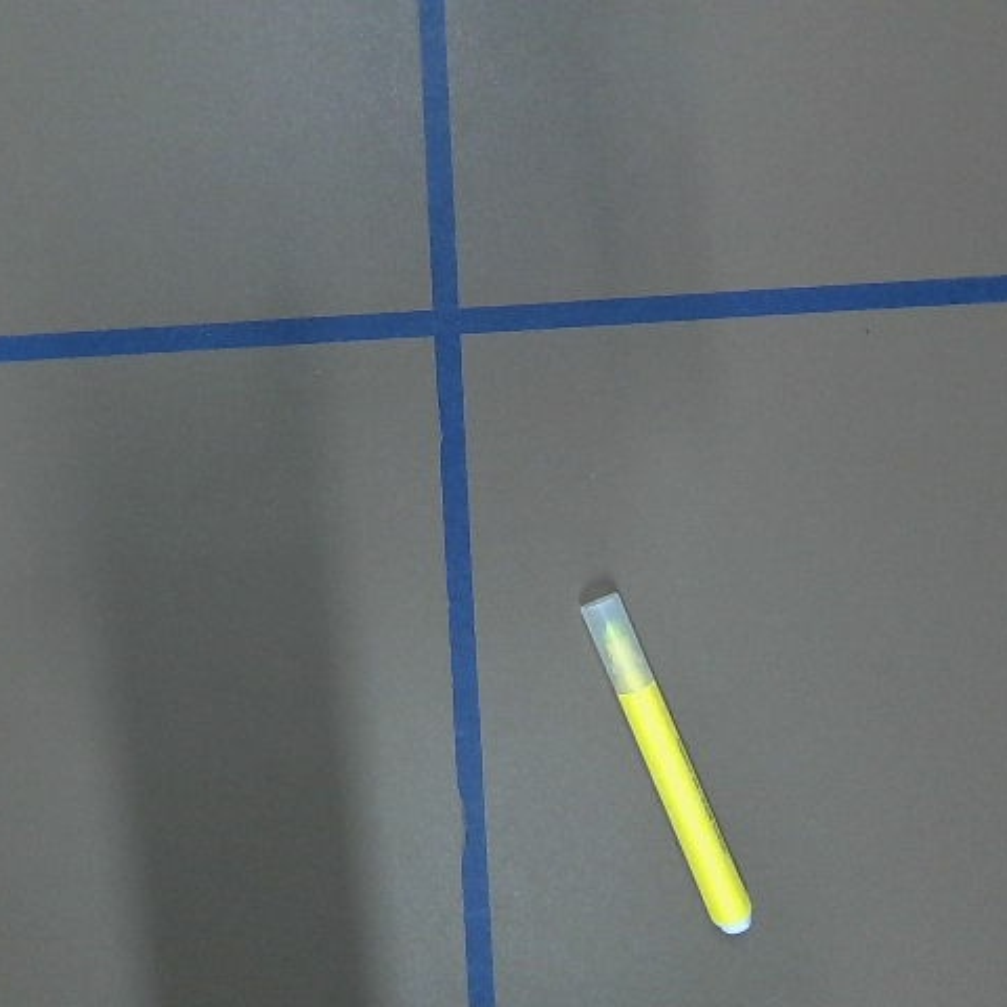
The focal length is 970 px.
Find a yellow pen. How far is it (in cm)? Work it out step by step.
Position in the image: (714, 871)
Endpoints: (599, 598), (740, 932)
Apparent size = sqrt((740 - 599)**2 + (932 - 598)**2) = 363 px
Real size ~ 13.9 cm
Depth = focal length * real size / apparent size = 970 * 13.9 / 363 = 37.1 cm
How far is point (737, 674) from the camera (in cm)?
37.3
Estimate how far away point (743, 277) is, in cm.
37.1
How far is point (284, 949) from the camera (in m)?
0.378
